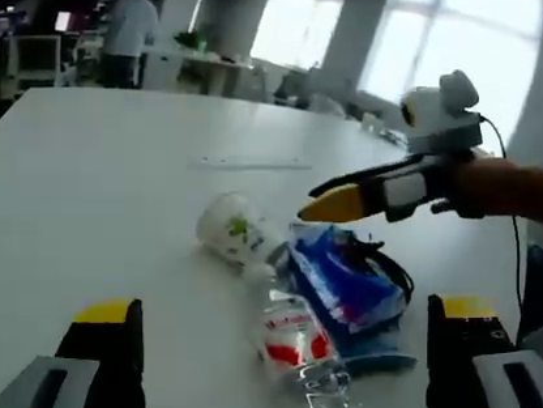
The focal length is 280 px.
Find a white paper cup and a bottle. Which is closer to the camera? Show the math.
White paper cup: pixel (236, 230), depth ≈ 27.3 cm
Bottle: pixel (306, 370), depth ≈ 15.3 cm
Depths: 15.3 < 27.3
Answer: bottle
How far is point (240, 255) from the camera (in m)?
0.269
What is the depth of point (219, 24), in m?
4.834
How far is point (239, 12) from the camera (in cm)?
441.9
